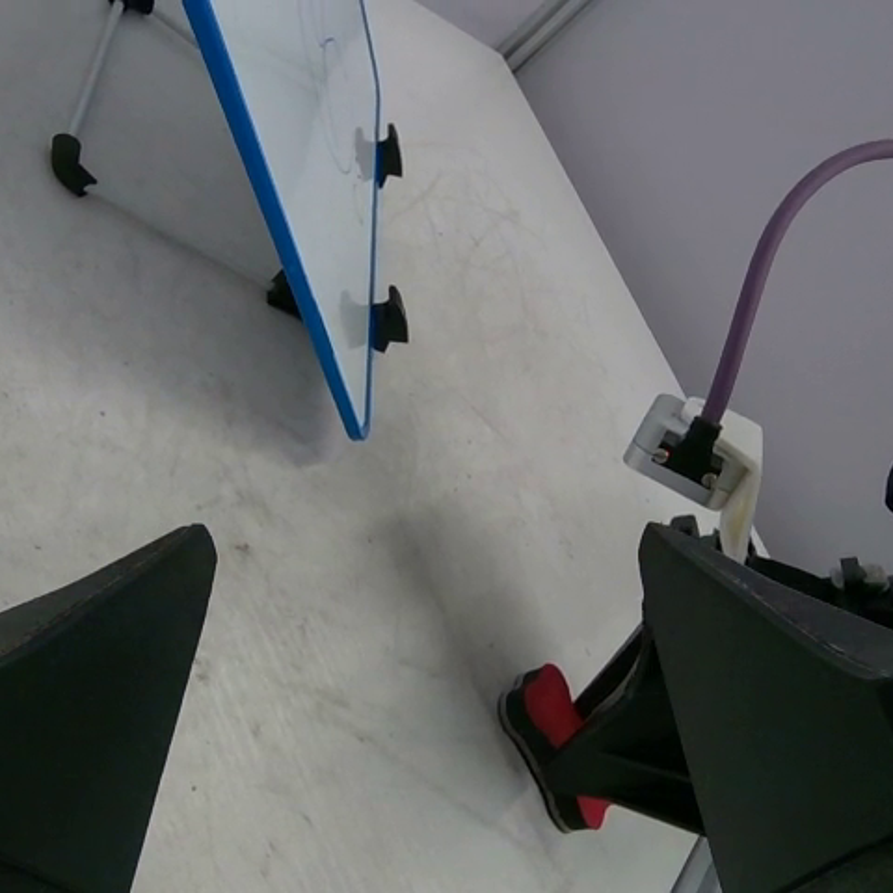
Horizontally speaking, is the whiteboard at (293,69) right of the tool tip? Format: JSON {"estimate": false}
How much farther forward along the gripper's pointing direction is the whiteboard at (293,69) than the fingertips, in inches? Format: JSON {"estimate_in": 7.0}
